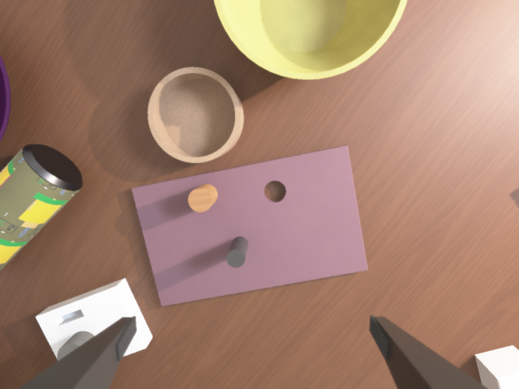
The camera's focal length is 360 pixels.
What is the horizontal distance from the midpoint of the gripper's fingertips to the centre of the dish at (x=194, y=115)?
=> 12 cm.
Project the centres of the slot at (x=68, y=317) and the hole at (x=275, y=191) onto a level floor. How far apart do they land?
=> 22 cm.
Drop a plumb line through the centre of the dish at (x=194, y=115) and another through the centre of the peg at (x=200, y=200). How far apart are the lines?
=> 7 cm.
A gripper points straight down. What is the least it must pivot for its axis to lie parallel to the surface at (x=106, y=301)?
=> 90°.
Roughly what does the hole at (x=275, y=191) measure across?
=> 2 cm.
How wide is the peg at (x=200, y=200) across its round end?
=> 2 cm.
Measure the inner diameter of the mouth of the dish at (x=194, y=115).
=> 7 cm.
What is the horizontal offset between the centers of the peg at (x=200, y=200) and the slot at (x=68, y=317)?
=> 17 cm.
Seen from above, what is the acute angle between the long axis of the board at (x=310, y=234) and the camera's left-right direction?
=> 11°.
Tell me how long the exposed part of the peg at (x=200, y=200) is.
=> 3 cm.
